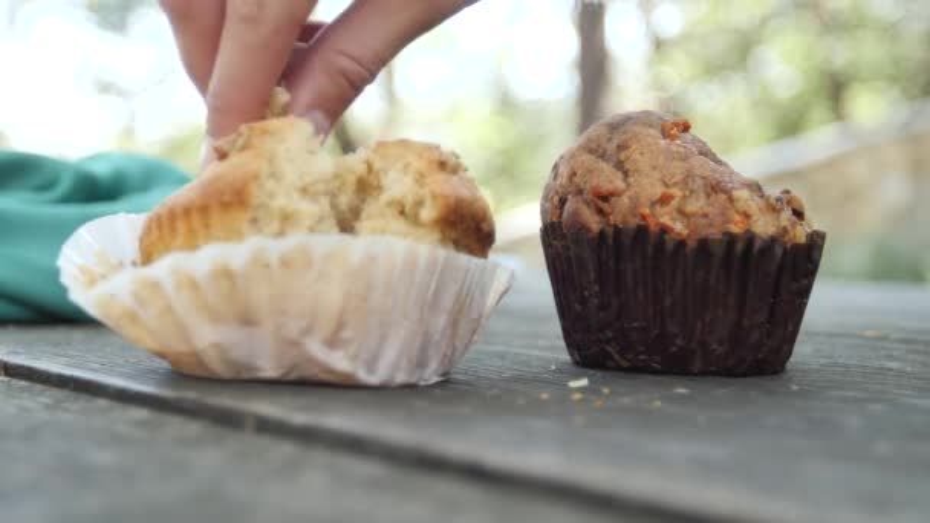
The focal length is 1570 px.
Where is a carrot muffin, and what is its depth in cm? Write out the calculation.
Location: (673, 253)
Edges: (554, 170), (793, 338)
Size in pixels = √((793 - 554)² + (338 - 170)²) = 292 px
Real size ≈ 7.2 cm
Distance from the camera = focal length × real size / size in pixels = 1570 × 7.2 / 292 = 38.7 cm
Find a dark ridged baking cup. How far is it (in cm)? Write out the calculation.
Location: (679, 300)
Edges: (554, 294), (805, 306)
Size in pixels = √((805 - 554)² + (306 - 294)²) = 251 px
Real size ≈ 6.2 cm
Distance from the camera = focal length × real size / size in pixels = 1570 × 6.2 / 251 = 38.8 cm
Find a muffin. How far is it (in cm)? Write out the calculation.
Location: (299, 263)
Edges: (63, 272), (507, 269)
Size in pixels = √((507 - 63)² + (272 - 269)²) = 444 px
Real size ≈ 9.7 cm
Distance from the camera = focal length × real size / size in pixels = 1570 × 9.7 / 444 = 34.3 cm
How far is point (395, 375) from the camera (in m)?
0.344
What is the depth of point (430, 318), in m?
0.349
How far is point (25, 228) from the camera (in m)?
0.523
